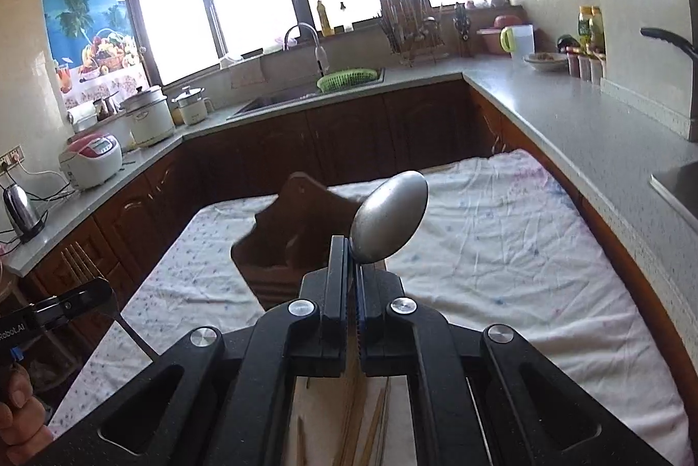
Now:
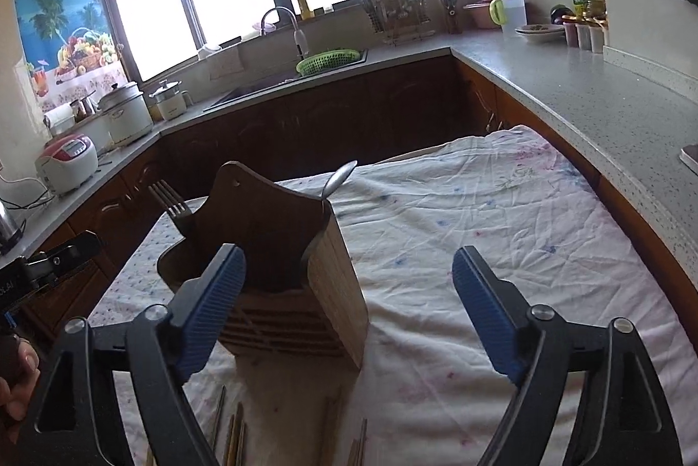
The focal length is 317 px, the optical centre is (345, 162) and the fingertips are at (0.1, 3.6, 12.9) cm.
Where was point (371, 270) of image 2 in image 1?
[393, 264]
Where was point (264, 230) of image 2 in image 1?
[319, 231]
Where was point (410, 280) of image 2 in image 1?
[422, 271]
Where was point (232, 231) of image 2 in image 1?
[291, 230]
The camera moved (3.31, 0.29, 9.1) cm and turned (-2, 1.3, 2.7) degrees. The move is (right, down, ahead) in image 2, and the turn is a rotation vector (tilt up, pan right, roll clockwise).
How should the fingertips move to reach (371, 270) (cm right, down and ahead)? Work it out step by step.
Same point in image 1: (393, 264)
Lens distortion: small
With the camera's turn undone = (393, 264) rotated by (2, -1.3, -2.7) degrees = (390, 249)
Parallax in y = 249 - 270 = -21 px
Pixels from centre = 249 - 162 = 87 px
Depth = (focal length · move down - pixels from centre · move ahead) / parallax = (317 · 0.29 - 87 · 9.1) / (-21) = (91.93 - 791.7) / (-21) = -699.77 / (-21) = 33.3 cm
Right of the camera ≈ 2.8 cm
Down from the camera ≈ 11.9 cm
Offset = (right, down, depth) - fingertips = (2.8, 11.9, 33.3) - (0.1, 3.6, 12.9) = (2.7, 8.3, 20.4) cm
Would the fingertips close on that exact spot? no
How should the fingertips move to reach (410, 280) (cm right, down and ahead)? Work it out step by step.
Same point in image 1: (422, 271)
Lens distortion: small
With the camera's turn undone = (422, 271) rotated by (2, -1.3, -2.7) degrees = (418, 255)
Parallax in y = 255 - 280 = -25 px
Pixels from centre = 255 - 162 = 93 px
Depth = (focal length · move down - pixels from centre · move ahead) / parallax = (317 · 0.29 - 93 · 9.1) / (-25) = (91.93 - 846.3) / (-25) = -754.37 / (-25) = 30.2 cm
Right of the camera ≈ 6.6 cm
Down from the camera ≈ 11.9 cm
Offset = (right, down, depth) - fingertips = (6.6, 11.9, 30.2) - (0.1, 3.6, 12.9) = (6.5, 8.3, 17.3) cm
Would the fingertips close on that exact spot? no
